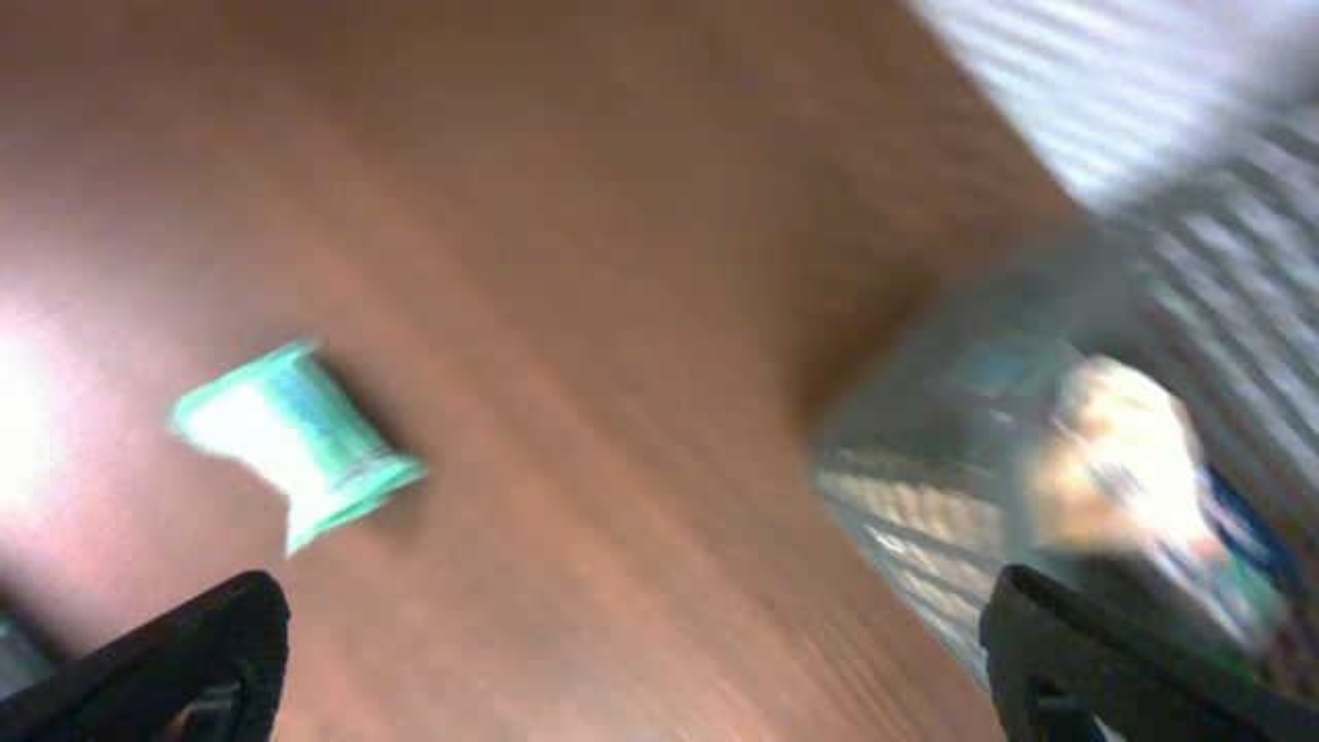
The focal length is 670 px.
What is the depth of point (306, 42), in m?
0.44
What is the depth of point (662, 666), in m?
0.45
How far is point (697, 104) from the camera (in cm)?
49.3
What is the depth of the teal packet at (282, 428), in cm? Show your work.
Actual span ≈ 11.3 cm
Edge pixels: (232, 371), (360, 517)
Span in the image = sqrt((360 - 232)^2 + (517 - 371)^2) = 194 px
Distance = focal length * actual span / span in the image = 670 * 11.3 / 194 = 39.0 cm
